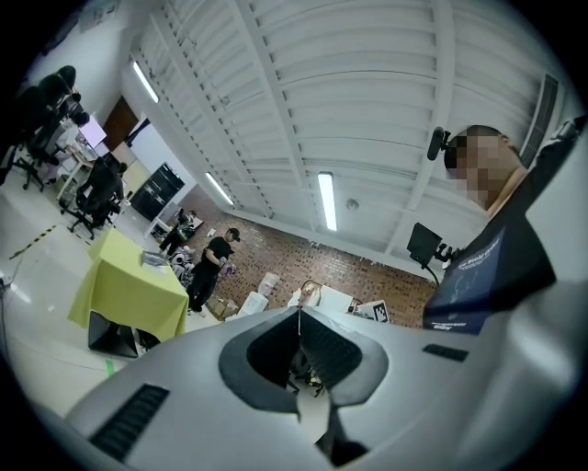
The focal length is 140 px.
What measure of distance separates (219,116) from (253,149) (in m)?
0.95

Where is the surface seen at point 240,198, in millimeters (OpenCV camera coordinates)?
(-1956, -1318, 4411)

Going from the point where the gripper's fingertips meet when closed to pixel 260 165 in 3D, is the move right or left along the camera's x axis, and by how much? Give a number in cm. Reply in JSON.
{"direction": "left", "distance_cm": 79.1}

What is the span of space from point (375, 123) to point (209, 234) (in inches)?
213.50

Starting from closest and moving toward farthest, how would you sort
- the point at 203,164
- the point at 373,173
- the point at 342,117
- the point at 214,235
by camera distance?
1. the point at 342,117
2. the point at 373,173
3. the point at 203,164
4. the point at 214,235

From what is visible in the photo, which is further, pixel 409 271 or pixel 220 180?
pixel 220 180

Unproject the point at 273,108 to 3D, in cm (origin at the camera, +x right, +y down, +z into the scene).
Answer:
(-30.7, -159.5, 134.1)

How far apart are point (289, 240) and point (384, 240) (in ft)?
7.29

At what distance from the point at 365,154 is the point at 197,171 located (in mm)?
4580

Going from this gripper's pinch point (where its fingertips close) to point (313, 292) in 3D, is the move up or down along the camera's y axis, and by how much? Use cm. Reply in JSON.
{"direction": "down", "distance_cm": 86.3}

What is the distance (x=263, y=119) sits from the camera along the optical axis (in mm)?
1726

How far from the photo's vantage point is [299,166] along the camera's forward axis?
210.3 cm

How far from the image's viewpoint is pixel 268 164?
252.7 cm

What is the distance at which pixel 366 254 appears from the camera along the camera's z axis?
280.7 cm

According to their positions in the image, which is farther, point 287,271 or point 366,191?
point 287,271

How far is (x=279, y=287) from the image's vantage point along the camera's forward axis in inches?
114.69

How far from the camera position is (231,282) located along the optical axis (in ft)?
10.77

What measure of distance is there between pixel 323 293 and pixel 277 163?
8.156 feet

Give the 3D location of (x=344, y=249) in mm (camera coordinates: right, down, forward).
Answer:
(1014, 277, 2992)

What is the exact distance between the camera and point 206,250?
6.349ft

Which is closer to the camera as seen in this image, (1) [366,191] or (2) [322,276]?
(1) [366,191]

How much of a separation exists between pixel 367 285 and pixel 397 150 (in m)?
2.31

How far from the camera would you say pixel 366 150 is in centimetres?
151.2

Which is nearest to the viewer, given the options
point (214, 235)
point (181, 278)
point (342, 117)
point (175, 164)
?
point (342, 117)

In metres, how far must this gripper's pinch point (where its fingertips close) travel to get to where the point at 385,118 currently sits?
1.90

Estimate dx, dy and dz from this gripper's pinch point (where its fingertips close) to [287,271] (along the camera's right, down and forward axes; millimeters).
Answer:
(-258, 727, 2967)

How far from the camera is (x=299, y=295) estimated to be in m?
2.29
